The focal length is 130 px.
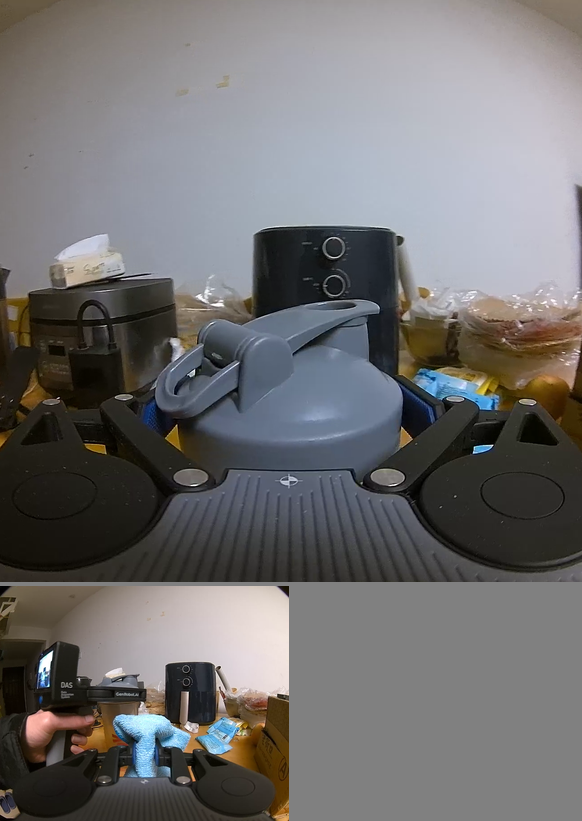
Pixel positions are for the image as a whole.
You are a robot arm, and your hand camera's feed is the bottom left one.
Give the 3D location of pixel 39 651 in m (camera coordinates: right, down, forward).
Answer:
(-2.480, -1.346, 2.285)

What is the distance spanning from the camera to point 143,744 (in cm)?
10.8

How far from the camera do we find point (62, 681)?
0.128 metres

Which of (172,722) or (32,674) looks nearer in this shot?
(172,722)

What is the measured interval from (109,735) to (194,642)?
0.979m

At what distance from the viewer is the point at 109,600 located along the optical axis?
4.047ft

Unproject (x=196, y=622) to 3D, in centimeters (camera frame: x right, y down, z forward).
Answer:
(42.6, -69.4, 86.6)

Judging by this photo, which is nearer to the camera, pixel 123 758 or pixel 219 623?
pixel 123 758

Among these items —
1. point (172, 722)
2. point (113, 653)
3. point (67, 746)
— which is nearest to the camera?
point (67, 746)

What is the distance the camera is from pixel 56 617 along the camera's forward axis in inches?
68.02

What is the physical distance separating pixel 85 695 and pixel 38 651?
362.0 cm

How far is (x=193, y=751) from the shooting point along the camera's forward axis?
3.41 inches

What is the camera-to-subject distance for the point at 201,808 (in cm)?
3.5

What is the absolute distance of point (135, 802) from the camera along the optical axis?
0.136 feet

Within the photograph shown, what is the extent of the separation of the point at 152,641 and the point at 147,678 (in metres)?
0.341

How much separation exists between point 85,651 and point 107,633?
437mm

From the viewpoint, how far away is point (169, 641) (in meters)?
1.016
